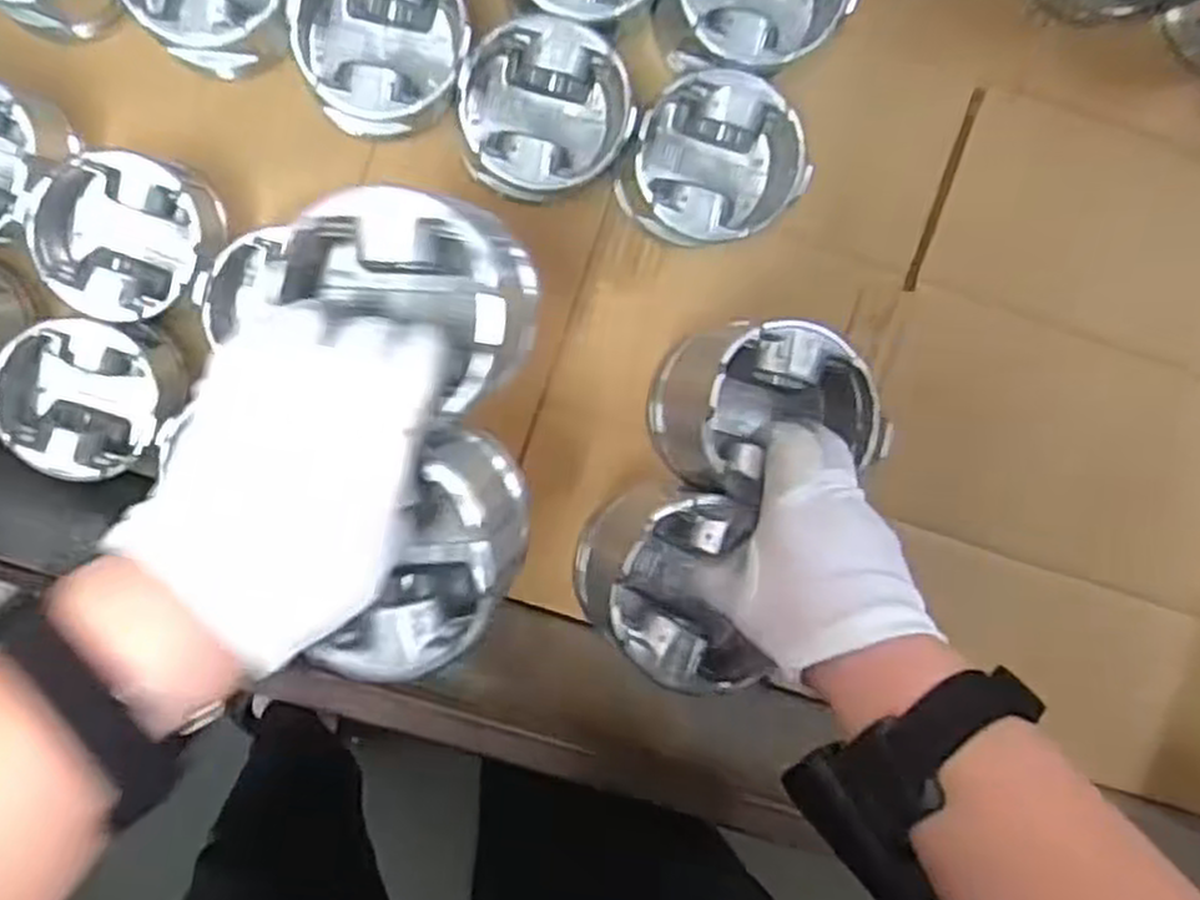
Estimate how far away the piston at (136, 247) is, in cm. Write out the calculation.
Endpoints: (25, 237), (225, 237)
Physical span ≈ 12.6 cm
Span in pixels = 225 - 25 = 200 px
Focal length ≈ 910 px
Distance from the camera = focal length * physical span / span in pixels = 910 * 12.6 / 200 = 57.3 cm
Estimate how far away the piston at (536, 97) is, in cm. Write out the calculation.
Endpoints: (545, 15), (545, 201)
Physical span ≈ 11.5 cm
Span in pixels = 201 - 15 = 186 px
Distance from the camera = focal length * physical span / span in pixels = 910 * 11.5 / 186 = 56.3 cm
